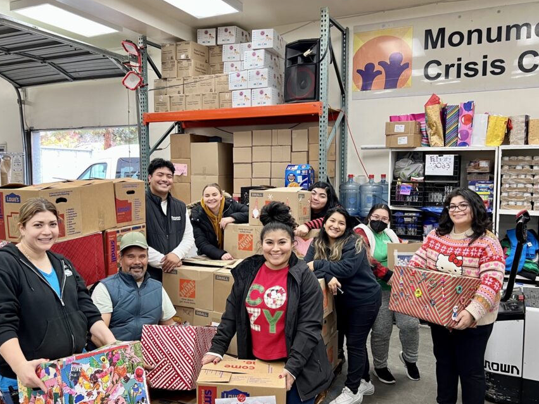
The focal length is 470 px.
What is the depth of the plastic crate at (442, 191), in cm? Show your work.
Edge pixels: (425, 186), (458, 186)
Actual size ≈ 34.7 cm
Size in pixels = 458 − 425 = 33 px
Distance = focal length × actual size / size in pixels = 470 × 34.7 / 33 = 494.2 cm
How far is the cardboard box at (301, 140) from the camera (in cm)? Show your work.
Edge pixels: (299, 129), (299, 151)
Actual size ≈ 25.2 cm
Size in pixels = 151 − 129 = 22 px
Distance = focal length × actual size / size in pixels = 470 × 25.2 / 22 = 538.4 cm
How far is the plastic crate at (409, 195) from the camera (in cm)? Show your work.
Edge pixels: (390, 193), (424, 193)
Actual size ≈ 36.8 cm
Size in pixels = 424 − 390 = 34 px
Distance = focal length × actual size / size in pixels = 470 × 36.8 / 34 = 508.7 cm
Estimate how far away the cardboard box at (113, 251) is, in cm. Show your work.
Edge pixels: (112, 228), (111, 274)
Actual size ≈ 29.4 cm
Size in pixels = √((112 − 111)² + (274 − 228)²) = 46 px
Distance = focal length × actual size / size in pixels = 470 × 29.4 / 46 = 300.4 cm
